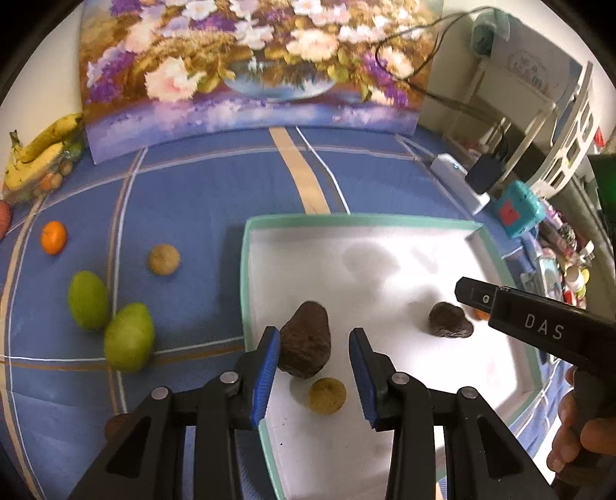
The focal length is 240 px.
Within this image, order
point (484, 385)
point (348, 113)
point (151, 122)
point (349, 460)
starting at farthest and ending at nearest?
point (348, 113) > point (151, 122) > point (484, 385) > point (349, 460)

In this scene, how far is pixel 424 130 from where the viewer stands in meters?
0.46

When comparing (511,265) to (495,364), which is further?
(511,265)

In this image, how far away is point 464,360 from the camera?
181mm

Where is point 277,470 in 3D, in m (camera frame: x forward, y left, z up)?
(0.105, 0.021, -0.123)

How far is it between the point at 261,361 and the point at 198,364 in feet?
0.30

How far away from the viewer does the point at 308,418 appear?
141mm

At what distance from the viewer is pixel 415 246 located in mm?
239

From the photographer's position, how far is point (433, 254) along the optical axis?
0.24 metres

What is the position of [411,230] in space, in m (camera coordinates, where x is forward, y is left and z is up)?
(0.234, -0.107, 0.042)

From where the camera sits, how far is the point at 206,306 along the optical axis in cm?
16.8

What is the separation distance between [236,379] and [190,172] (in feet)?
0.81

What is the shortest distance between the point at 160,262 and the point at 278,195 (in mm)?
132

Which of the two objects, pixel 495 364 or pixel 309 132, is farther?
pixel 309 132

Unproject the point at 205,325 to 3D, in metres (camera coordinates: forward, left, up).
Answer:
(0.161, 0.079, -0.041)

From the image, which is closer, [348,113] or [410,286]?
[410,286]

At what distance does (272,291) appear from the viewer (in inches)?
7.21

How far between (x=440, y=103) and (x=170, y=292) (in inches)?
26.33

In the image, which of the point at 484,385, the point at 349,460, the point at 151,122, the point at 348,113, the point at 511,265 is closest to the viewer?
the point at 349,460

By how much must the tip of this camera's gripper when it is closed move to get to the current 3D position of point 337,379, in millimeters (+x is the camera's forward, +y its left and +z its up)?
(13, -18, -37)

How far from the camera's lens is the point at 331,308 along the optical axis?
0.19 m

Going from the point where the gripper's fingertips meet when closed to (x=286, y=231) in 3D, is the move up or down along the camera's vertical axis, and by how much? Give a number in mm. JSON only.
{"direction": "up", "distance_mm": 68}

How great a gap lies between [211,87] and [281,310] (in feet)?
1.02

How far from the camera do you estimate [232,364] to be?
15.2cm

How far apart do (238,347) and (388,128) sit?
0.44m

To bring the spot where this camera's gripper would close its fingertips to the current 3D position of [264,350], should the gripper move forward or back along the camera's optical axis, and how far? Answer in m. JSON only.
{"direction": "back", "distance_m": 0.037}

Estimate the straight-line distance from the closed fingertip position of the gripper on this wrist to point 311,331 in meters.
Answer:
0.01
